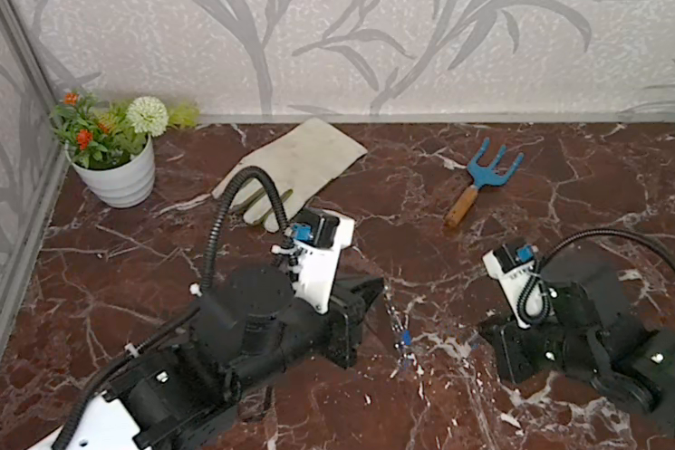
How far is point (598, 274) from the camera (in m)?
0.613
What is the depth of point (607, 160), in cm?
119.6
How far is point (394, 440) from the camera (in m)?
0.872
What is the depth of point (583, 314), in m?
0.628
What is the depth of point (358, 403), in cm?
90.3
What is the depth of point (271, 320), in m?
0.533
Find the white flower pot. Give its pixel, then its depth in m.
(130, 183), 1.059 m
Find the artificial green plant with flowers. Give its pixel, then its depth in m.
(91, 140), 0.995 m
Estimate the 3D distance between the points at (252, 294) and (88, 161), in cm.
59.8
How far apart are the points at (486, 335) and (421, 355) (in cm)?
16.9
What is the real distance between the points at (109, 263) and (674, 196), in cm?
94.1
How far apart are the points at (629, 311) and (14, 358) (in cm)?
81.7
